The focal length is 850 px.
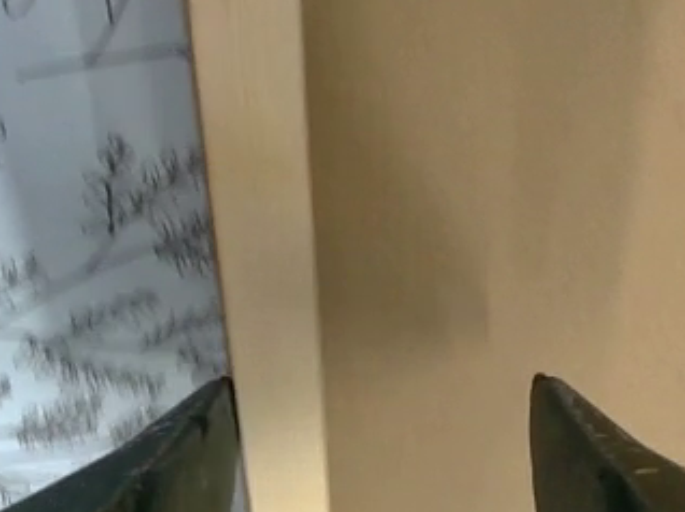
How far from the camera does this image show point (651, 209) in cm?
15.7

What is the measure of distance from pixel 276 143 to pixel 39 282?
0.052 meters

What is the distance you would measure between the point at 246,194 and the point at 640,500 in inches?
2.82

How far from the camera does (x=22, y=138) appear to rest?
136 mm

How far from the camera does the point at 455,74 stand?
14.0cm

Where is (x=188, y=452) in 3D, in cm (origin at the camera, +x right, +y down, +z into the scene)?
(-2.0, 2.6, 11.0)

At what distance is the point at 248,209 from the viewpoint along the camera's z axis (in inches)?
5.13

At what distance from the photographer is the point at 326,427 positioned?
0.546ft

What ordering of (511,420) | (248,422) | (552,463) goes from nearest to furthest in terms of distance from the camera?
(552,463) → (248,422) → (511,420)

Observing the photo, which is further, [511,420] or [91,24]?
[511,420]

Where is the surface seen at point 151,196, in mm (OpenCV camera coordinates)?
(-32, -10, 145)

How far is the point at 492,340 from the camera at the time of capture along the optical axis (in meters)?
0.164

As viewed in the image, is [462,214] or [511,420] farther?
[511,420]

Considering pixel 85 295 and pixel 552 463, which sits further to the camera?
pixel 85 295

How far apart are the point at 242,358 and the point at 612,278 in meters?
0.074

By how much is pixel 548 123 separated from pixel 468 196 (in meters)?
0.019

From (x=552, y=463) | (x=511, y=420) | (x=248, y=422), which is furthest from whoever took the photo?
(x=511, y=420)

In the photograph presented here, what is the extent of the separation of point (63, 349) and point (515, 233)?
0.278 feet

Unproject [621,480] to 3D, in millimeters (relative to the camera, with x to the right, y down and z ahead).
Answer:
(32, 26, 93)

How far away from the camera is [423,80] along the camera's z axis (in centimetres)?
14.0

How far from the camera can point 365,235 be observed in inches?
5.92

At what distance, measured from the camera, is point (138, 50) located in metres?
0.134

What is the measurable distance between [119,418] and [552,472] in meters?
0.085
